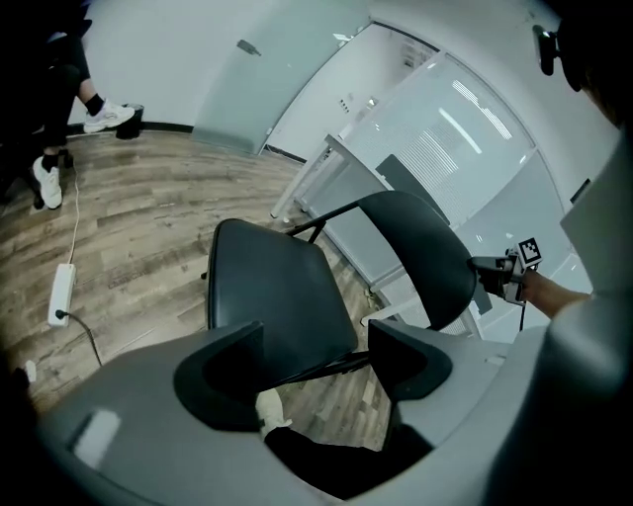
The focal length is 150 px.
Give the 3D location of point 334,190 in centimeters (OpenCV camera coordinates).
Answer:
(20.0, -60.4, 142.7)

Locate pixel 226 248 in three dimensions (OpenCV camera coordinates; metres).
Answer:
(-0.195, -0.004, 0.300)

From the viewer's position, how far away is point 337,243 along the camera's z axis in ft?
5.18

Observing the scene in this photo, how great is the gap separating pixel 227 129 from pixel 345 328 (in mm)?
1927

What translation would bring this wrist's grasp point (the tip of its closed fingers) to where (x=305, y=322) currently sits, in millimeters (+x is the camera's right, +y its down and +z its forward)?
(-30, 113, 212)

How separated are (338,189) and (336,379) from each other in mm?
1507

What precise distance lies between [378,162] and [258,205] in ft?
3.59

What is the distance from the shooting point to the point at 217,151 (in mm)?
1173

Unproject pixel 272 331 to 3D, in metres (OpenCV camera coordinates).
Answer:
(-0.081, 0.157, 0.261)

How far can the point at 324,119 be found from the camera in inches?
84.58

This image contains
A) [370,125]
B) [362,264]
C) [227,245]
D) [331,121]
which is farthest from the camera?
[331,121]

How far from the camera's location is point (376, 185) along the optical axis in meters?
0.74

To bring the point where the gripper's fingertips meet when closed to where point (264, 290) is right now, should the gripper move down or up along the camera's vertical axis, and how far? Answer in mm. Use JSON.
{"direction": "down", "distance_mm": 33}

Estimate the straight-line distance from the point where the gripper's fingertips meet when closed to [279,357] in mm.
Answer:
202

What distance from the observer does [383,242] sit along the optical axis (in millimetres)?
1386

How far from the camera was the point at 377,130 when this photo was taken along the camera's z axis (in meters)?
1.06

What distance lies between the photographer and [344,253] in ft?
5.18

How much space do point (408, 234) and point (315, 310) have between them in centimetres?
33.1

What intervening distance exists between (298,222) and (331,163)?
66.9 centimetres

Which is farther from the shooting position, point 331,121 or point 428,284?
point 331,121

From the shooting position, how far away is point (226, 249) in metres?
0.30

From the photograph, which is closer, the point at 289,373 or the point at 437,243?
the point at 289,373

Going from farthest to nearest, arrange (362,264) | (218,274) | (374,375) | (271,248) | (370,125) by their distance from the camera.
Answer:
(362,264) → (370,125) → (374,375) → (271,248) → (218,274)

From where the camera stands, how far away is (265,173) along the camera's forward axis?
5.083ft

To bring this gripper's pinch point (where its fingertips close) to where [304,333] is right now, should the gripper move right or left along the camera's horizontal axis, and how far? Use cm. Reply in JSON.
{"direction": "left", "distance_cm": 3.1}

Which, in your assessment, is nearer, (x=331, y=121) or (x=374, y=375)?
(x=374, y=375)

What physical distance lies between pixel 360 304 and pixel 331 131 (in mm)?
1307
